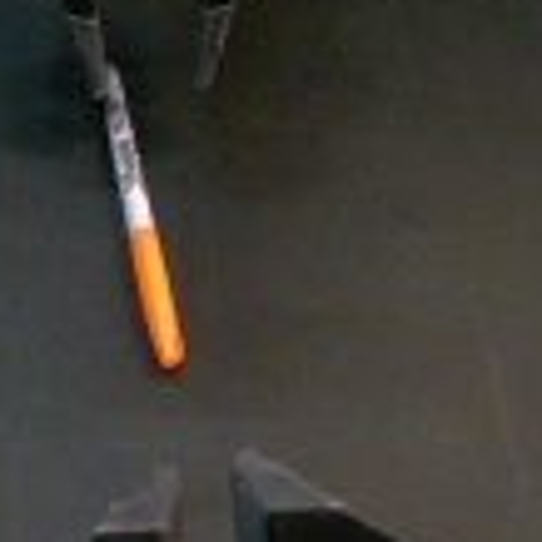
How do the spot at pixel (390, 2) and the spot at pixel (146, 315) compare, which is closer to the camera?
The spot at pixel (146, 315)
The spot at pixel (146, 315) from the spot at pixel (469, 72), distance?
About 24.1 centimetres
How far is the spot at pixel (469, 72) from me, looking through this camera?
About 47.5 centimetres
What depth would a depth sensor at the camera report for the spot at pixel (275, 355)?
About 34.9 centimetres
Along the viewing direction, how far away is the spot at pixel (380, 285)?
About 38.2 centimetres
Let me know the depth of the spot at pixel (57, 121).
About 38.9 centimetres
How far from the camera would you say the spot at pixel (360, 360) is?
About 35.8 centimetres
If I drew a straight line from the spot at pixel (275, 355) to the spot at pixel (390, 2), how long would it be?
About 21.8 centimetres
